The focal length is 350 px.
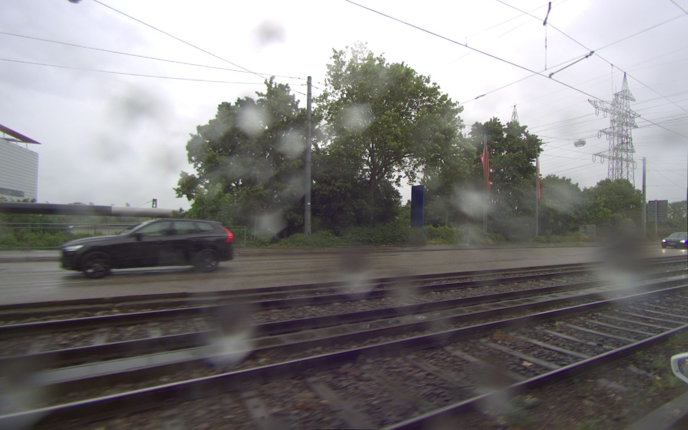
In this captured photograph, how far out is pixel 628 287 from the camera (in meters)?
9.13

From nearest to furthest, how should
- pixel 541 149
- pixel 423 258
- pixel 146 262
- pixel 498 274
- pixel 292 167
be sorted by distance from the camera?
pixel 146 262 < pixel 498 274 < pixel 423 258 < pixel 292 167 < pixel 541 149

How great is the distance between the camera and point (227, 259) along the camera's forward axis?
11.5 meters

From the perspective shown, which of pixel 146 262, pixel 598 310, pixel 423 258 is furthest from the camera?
pixel 423 258

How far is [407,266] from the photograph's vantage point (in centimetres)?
1313

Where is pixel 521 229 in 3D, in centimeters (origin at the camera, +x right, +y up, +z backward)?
(2172, -140, -4379)

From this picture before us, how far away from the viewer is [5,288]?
7.55 meters

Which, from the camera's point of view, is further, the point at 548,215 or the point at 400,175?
the point at 548,215

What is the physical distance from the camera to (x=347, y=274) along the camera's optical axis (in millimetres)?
10741

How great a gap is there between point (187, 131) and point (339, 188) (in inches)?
438

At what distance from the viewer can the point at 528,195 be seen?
4203 centimetres

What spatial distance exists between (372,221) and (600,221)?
34453mm

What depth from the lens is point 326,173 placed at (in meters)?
23.9

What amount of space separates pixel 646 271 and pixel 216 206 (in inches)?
815

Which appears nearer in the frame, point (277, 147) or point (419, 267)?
point (419, 267)

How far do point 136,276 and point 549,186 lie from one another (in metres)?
50.8

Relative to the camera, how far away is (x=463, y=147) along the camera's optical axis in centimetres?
2522

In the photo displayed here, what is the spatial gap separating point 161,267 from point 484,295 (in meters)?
10.0

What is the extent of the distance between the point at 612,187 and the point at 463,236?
5004 centimetres

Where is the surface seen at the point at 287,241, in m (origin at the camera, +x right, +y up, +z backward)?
(-3.85, -1.48, -23.02)

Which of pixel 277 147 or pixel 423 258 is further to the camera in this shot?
pixel 277 147

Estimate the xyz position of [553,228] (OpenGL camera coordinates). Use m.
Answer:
(27.92, -1.38, -47.60)

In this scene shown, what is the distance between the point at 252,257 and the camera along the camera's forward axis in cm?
1196
